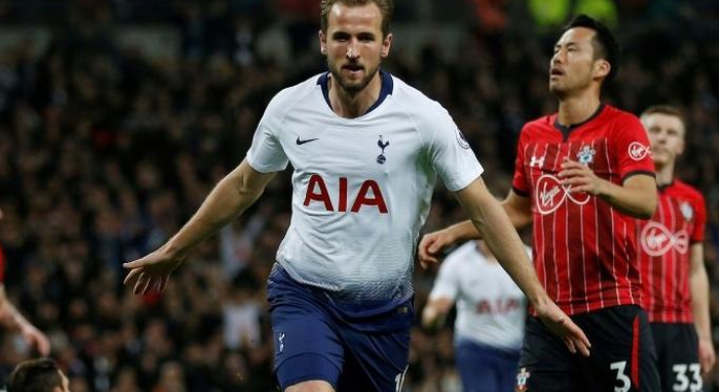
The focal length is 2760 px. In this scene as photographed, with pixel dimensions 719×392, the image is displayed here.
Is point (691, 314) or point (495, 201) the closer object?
point (495, 201)

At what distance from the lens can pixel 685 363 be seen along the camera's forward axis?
55.6ft

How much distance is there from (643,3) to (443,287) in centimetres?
2429

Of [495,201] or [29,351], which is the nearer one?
[495,201]

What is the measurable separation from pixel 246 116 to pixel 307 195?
2347cm

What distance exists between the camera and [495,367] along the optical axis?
2380 cm

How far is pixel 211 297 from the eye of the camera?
3151 cm

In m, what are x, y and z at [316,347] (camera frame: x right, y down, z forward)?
(-0.20, 0.69, 12.54)

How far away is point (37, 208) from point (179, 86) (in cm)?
627

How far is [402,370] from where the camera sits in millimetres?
13376

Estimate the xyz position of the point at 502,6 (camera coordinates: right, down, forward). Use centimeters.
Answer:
(231, -305, 4457)

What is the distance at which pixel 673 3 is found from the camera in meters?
47.1

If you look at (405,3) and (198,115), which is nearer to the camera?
(198,115)

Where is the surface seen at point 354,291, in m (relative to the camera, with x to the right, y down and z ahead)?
(-0.02, 0.45, 12.92)

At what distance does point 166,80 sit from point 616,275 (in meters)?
24.0

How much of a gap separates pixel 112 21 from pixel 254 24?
260 centimetres

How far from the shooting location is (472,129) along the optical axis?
3816cm

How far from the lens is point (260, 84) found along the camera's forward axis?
37.8 metres

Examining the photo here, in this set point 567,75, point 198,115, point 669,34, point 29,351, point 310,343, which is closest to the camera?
point 310,343

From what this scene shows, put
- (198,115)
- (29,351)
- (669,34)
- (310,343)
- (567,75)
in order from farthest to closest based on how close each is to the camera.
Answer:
1. (669,34)
2. (198,115)
3. (29,351)
4. (567,75)
5. (310,343)

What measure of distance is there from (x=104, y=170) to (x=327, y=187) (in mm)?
21818

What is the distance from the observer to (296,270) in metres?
13.1

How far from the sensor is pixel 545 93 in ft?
132
